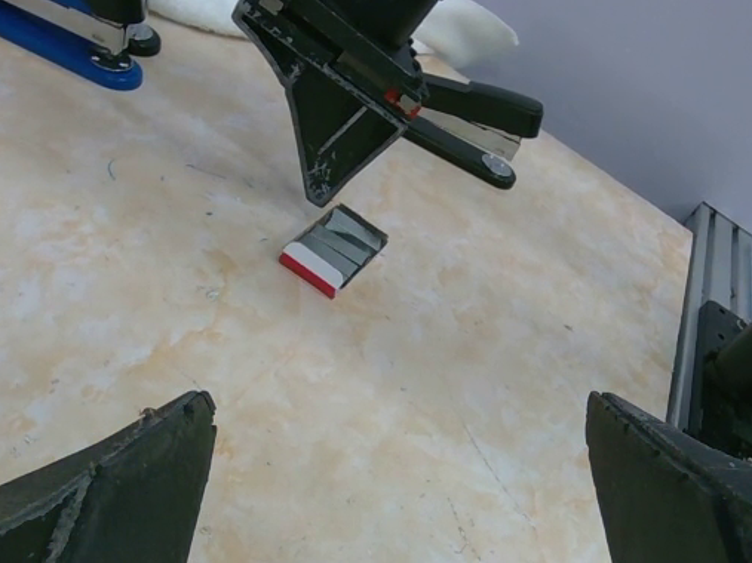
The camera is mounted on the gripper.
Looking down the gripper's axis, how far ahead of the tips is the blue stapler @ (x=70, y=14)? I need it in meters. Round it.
~0.31 meters

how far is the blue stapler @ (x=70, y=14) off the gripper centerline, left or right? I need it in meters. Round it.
0.20 meters left

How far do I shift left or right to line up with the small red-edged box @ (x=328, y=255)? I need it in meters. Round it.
0.04 meters left

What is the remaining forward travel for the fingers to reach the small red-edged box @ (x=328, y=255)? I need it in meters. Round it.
~0.19 meters

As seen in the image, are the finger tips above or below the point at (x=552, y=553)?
above

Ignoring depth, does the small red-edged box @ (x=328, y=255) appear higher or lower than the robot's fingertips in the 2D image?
higher

